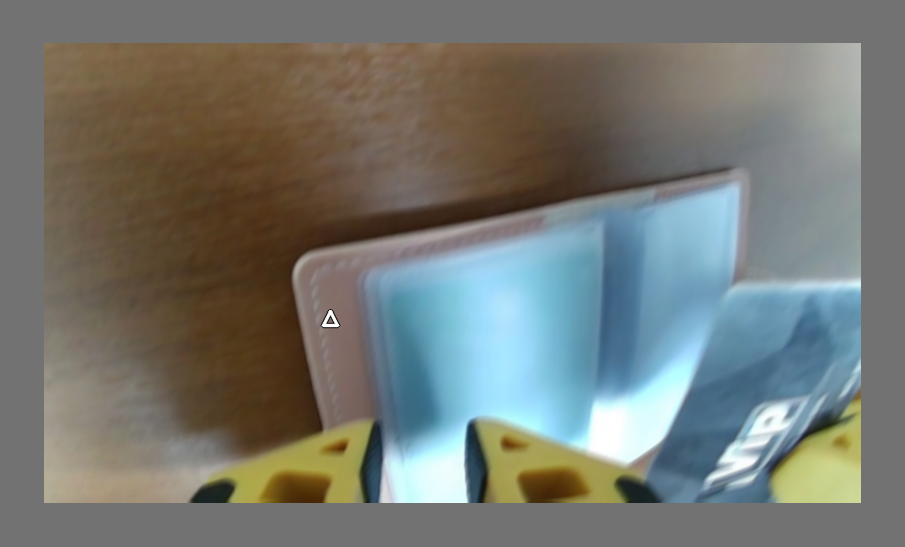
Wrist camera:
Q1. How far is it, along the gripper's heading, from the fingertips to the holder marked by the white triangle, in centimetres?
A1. 1.5 cm

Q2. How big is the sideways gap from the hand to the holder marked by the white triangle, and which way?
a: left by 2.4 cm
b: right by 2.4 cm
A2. a

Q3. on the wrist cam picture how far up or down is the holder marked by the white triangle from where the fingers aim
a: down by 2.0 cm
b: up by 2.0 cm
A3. b

